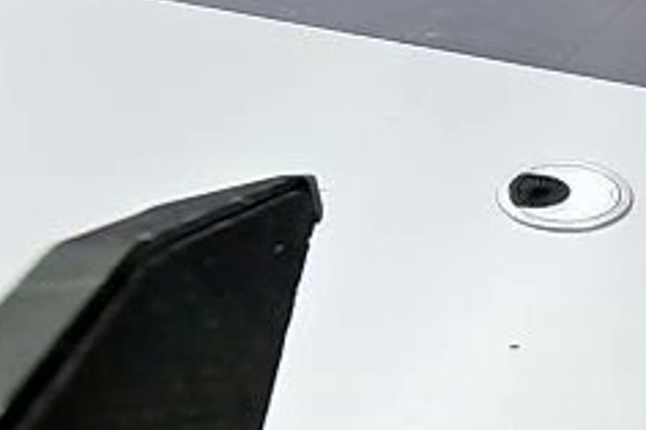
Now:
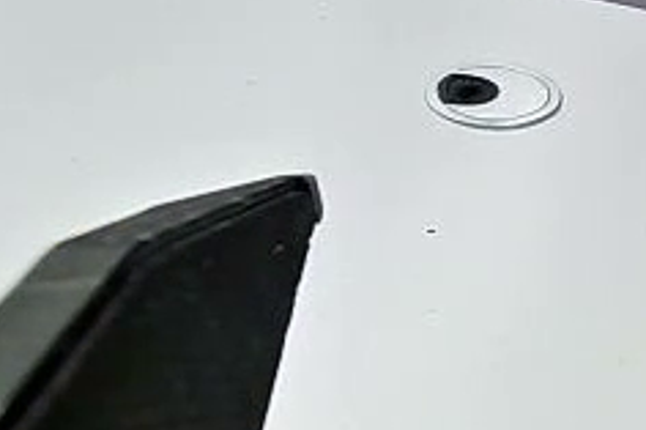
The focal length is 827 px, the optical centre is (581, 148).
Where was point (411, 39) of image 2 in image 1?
[474, 138]
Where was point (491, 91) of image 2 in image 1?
[562, 191]
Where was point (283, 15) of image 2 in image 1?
[350, 115]
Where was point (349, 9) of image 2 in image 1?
[412, 107]
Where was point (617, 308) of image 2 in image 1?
out of view
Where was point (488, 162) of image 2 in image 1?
[560, 261]
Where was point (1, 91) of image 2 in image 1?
[86, 202]
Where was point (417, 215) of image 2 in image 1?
[493, 321]
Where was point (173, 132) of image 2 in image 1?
hidden
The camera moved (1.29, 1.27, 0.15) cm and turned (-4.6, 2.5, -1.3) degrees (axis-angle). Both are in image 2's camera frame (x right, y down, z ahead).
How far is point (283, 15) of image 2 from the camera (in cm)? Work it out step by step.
Same point in image 1: (350, 115)
Lens distortion: small
Corrected for the turn = (350, 115) rotated by (4.6, -2.5, 1.3) degrees = (310, 41)
Parallax in x = 310 - 283 = 27 px
Pixels from centre = 310 - 581 = -271 px
Depth = (focal length · move right - pixels from centre · move ahead) / parallax = (827 · 1.29 - (-271) · 0.15) / 27 = (1066.83 - (-40.65)) / 27 = 1107.48 / 27 = 41.0 cm
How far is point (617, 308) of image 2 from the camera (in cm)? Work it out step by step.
Same point in image 1: out of view, so can't triangulate
Estimated depth ≈ 25.9 cm
